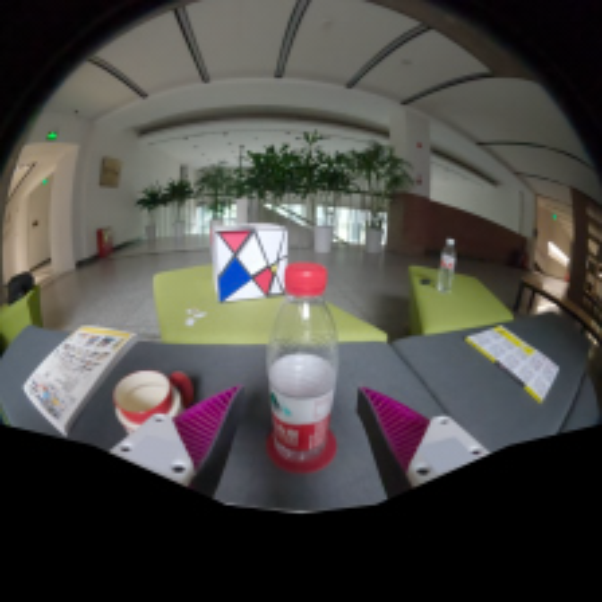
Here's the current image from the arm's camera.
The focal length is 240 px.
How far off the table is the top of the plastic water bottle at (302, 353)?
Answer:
Measured up from the table, the highest point of the plastic water bottle at (302, 353) is at 230 mm.
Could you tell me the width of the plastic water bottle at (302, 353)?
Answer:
Edge to edge, the plastic water bottle at (302, 353) spans 57 mm.
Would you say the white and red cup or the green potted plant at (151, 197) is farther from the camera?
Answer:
Comparing the green potted plant at (151, 197) and the white and red cup, the more distant object is the green potted plant.
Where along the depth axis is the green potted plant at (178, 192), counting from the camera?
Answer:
In this image, the depth of the green potted plant at (178, 192) is roughly 4753 mm.
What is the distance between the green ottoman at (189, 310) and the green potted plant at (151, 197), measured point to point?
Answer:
The green ottoman at (189, 310) and the green potted plant at (151, 197) sit about 6006 mm from each other.
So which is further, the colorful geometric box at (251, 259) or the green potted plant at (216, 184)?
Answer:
Between the colorful geometric box at (251, 259) and the green potted plant at (216, 184), the one lying at greater depth is the green potted plant.
